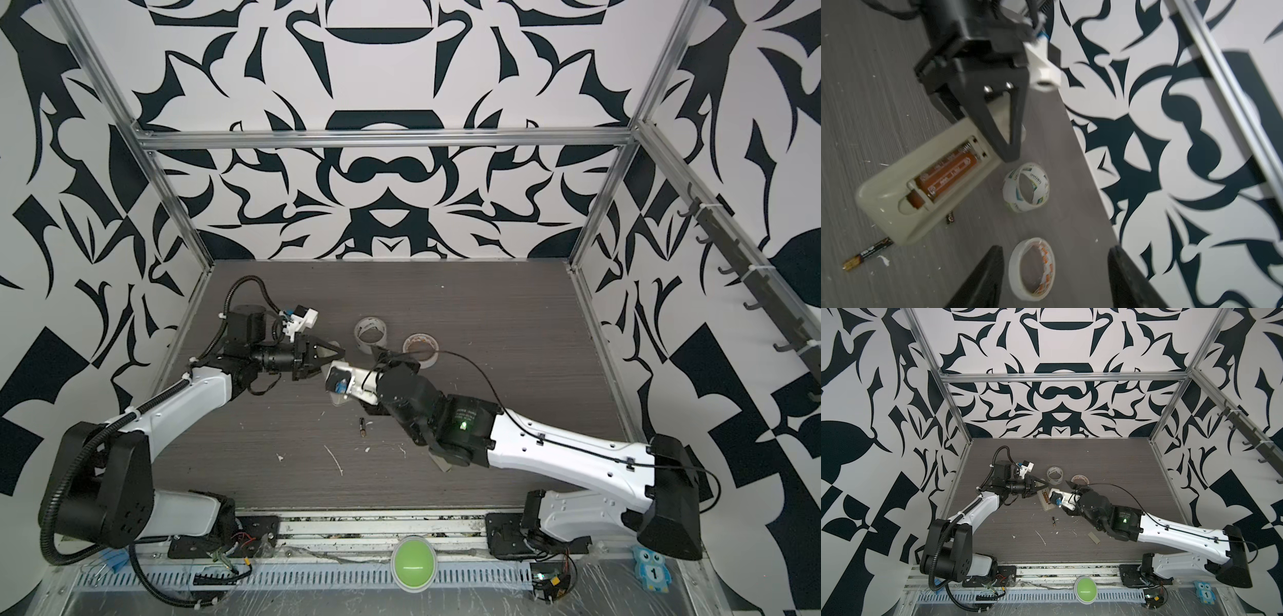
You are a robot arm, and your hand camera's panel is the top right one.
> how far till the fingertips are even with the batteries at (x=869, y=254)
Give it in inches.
3.7 in
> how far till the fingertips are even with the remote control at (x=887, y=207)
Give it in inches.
1.3 in
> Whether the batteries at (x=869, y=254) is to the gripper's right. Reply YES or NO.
NO
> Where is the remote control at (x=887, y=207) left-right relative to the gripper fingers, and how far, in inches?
4.0 in to the left
